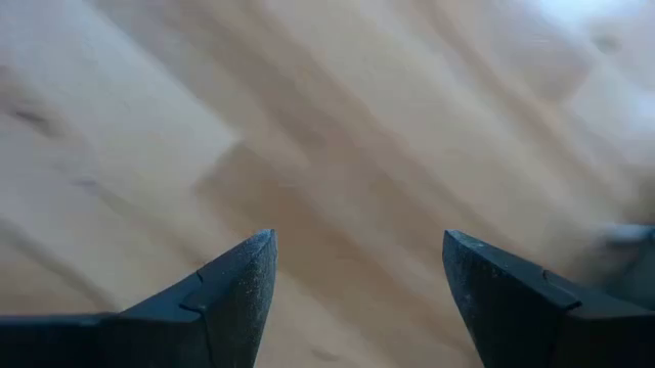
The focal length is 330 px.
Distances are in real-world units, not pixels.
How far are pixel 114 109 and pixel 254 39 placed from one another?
0.226ft

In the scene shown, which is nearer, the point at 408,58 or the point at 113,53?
the point at 113,53

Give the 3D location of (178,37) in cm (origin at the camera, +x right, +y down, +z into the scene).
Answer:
(-6.9, -6.7, 14.8)

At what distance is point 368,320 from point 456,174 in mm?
85

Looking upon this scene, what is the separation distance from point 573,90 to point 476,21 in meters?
0.068

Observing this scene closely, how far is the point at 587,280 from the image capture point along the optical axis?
180 mm

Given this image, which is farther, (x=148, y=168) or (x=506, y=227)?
(x=506, y=227)

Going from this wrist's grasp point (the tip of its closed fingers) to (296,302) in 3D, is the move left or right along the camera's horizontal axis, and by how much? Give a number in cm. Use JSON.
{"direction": "left", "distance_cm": 2.7}

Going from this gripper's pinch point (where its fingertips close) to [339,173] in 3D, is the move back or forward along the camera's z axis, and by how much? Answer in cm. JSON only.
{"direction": "forward", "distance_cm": 4.9}

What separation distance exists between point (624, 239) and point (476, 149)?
0.323 feet

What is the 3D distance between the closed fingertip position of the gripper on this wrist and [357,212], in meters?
0.050

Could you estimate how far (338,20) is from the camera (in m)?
0.161

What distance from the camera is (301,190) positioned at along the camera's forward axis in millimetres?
155

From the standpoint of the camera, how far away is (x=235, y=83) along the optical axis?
15.2 centimetres

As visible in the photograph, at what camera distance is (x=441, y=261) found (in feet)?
0.544

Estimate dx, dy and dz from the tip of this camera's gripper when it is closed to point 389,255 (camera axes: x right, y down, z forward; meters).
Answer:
(0.017, 0.015, 0.052)

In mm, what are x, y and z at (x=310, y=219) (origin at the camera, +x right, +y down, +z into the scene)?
(-10, 16, 155)

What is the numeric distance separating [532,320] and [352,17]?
149 millimetres

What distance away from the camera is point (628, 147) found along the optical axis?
0.188 meters

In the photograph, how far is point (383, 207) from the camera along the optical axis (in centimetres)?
16.2

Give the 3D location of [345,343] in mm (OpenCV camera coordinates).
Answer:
(6, 75, 156)

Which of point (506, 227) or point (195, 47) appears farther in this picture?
point (506, 227)

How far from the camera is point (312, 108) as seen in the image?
15.7cm

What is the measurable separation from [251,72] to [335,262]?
0.317 ft

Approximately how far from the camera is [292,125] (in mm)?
155
